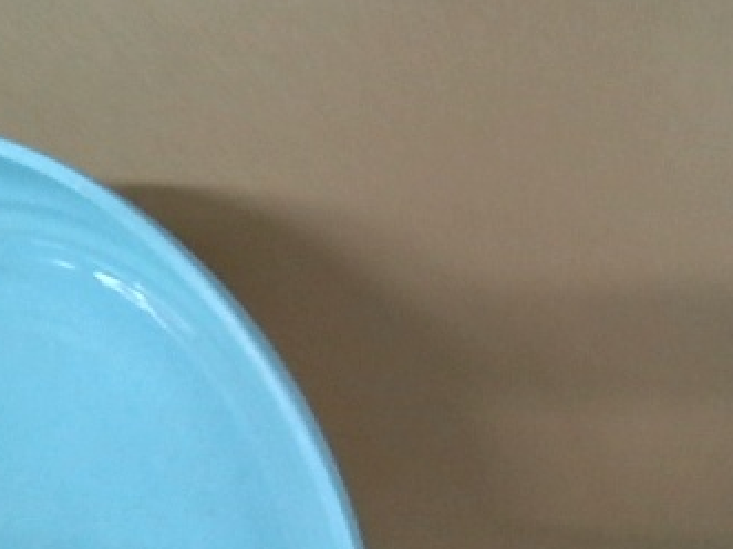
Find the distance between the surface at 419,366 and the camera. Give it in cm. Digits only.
23.1
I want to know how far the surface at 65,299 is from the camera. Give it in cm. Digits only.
20.0
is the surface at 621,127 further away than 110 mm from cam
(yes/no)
yes
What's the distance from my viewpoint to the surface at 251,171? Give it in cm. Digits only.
22.8
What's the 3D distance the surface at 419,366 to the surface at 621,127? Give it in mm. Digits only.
81
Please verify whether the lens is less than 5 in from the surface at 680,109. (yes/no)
no
